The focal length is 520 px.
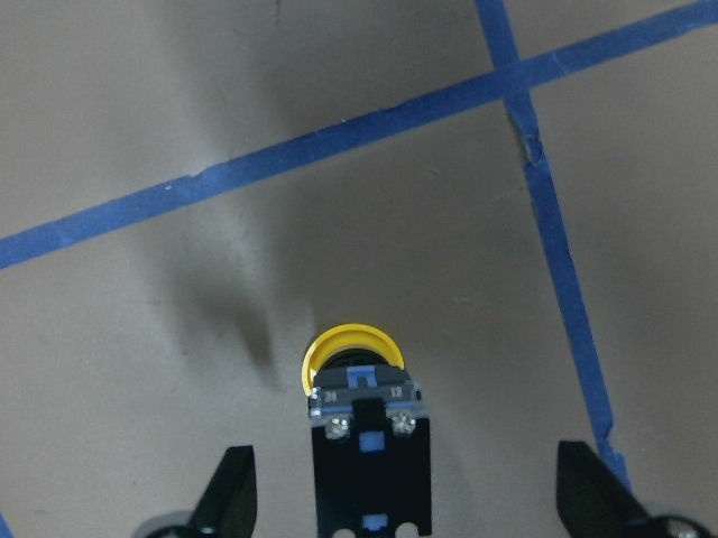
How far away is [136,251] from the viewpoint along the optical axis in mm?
187

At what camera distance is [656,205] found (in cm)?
20.2

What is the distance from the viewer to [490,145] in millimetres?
192

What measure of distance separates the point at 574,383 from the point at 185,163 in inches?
6.82

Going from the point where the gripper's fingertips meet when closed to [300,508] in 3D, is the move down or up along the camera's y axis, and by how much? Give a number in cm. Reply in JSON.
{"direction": "down", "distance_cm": 3.9}

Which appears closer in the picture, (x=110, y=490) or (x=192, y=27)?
(x=192, y=27)

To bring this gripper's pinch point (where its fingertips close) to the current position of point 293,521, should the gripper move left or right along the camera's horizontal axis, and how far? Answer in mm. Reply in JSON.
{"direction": "left", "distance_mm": 40}

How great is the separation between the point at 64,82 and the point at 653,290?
0.757 ft

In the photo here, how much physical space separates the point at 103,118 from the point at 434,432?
0.169 metres

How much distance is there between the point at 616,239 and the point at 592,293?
23mm

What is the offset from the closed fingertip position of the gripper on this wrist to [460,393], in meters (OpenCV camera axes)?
(0.027, -0.008, 0.048)

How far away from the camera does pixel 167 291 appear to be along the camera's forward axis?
7.49 inches

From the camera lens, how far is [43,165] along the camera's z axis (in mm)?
178

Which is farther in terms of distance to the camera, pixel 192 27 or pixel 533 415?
pixel 533 415

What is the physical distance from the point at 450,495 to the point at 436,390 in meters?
0.047

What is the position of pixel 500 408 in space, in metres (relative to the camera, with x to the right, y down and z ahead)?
(0.056, 0.056, 0.211)

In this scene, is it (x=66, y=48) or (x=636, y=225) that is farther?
(x=636, y=225)

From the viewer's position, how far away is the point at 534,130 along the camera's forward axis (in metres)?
0.192

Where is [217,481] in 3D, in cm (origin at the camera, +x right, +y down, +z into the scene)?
(-3.5, 5.1, 12.6)

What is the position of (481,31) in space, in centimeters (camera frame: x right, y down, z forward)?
(4.2, -8.5, 18.4)

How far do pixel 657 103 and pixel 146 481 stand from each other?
9.57 inches

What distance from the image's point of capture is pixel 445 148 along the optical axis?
190 millimetres

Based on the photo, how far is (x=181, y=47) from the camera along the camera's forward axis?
0.578ft

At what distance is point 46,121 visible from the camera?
0.176 meters

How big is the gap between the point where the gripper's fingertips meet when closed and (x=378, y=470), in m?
0.033
